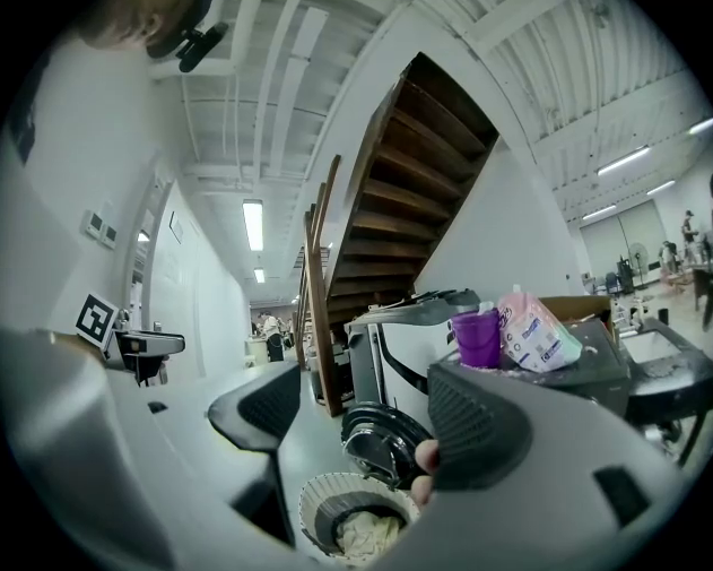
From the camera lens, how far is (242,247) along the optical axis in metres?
2.918

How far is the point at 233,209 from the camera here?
1886 mm

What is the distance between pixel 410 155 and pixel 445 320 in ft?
4.172

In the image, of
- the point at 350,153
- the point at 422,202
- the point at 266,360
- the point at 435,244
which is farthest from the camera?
the point at 266,360

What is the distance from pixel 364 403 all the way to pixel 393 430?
16.9cm

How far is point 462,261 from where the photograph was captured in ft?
5.467

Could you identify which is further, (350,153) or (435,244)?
(435,244)

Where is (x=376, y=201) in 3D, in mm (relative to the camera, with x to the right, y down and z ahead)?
(161, -679, 1289)

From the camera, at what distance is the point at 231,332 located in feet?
8.867

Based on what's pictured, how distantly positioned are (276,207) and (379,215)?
4.887 ft

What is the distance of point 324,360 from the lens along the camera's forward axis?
1.673 meters

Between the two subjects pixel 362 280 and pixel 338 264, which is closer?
pixel 338 264

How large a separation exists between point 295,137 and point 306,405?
9.468 ft

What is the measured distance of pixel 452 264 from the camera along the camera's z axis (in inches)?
69.58

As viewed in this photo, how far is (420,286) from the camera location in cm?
217.1

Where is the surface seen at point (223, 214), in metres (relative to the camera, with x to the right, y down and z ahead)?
(-1.840, -0.964, 1.911)

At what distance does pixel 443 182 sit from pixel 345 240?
3.494 ft

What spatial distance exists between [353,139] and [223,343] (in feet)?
10.022

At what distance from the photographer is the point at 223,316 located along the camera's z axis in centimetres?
239.3

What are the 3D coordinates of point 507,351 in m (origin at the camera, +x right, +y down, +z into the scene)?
(0.436, 0.194, 0.374)

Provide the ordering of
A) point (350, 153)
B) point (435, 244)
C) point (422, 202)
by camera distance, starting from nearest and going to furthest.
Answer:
point (350, 153) → point (422, 202) → point (435, 244)

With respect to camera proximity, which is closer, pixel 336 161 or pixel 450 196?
pixel 336 161

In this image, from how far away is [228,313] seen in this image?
270.8cm
